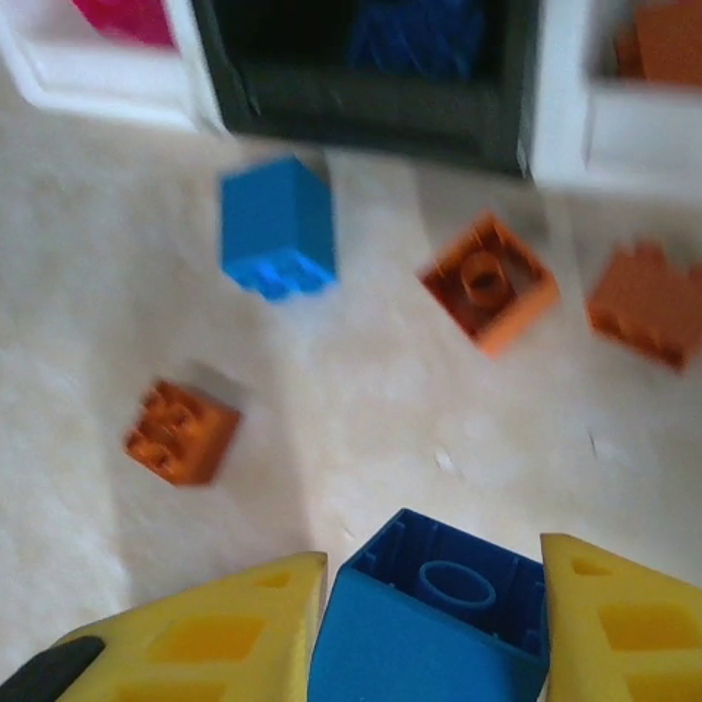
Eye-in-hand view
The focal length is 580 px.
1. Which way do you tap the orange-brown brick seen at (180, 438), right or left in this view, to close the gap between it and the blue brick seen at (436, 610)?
right
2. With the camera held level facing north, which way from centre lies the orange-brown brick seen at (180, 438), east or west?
west
